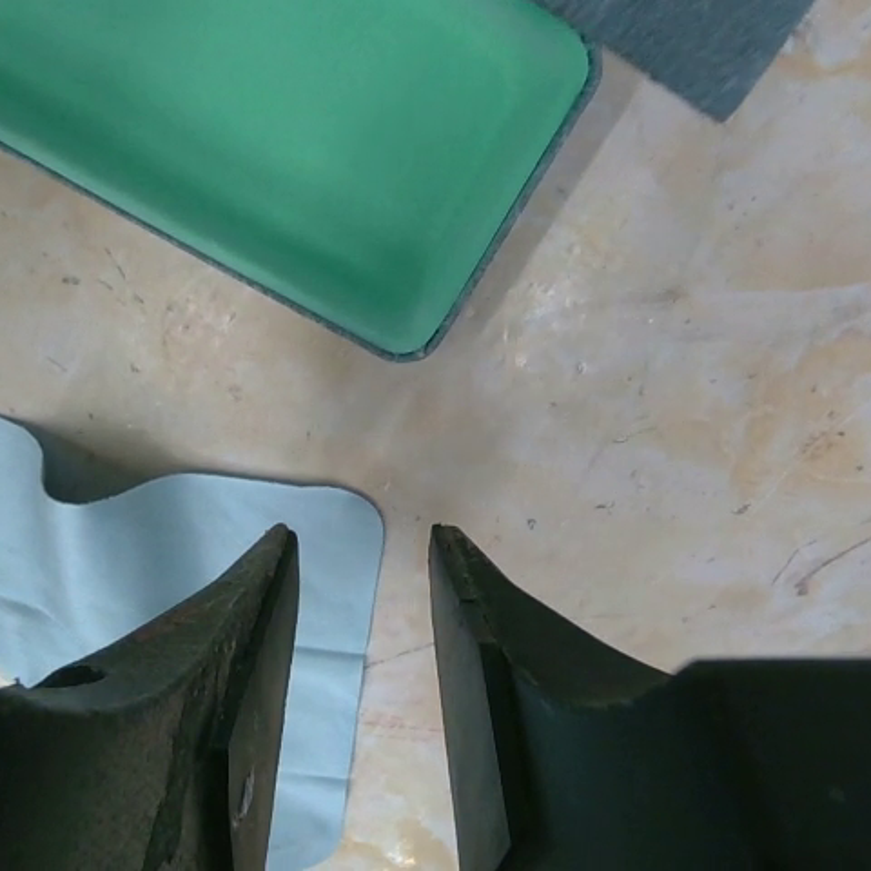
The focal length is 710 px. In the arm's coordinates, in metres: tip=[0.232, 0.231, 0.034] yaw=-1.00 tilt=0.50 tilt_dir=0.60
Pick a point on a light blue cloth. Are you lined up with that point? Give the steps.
Light blue cloth: at (40, 579)
Going straight down, the gripper lands at: (369, 491)
Offset right in the image ≈ -0.085 m
Offset up in the image ≈ -0.026 m
Image right, in the arm's axes = (cos(yaw), sin(yaw)) = (cos(-1.00), sin(-1.00)) = (0.540, -0.841)
Image up, in the arm's axes = (-sin(yaw), cos(yaw)) = (0.841, 0.540)
Move = offset right · image right + offset up · image up = -0.085 · (0.540, -0.841) + (-0.026) · (0.841, 0.540) = (-0.068, 0.057) m
New position = tip + move = (0.232, 0.231) + (-0.068, 0.057) = (0.164, 0.288) m
Distance to move = √((-0.068)² + 0.057²) = 0.089 m
Lined up (within 0.02 m)? 0.089 ≥ 0.02, so no
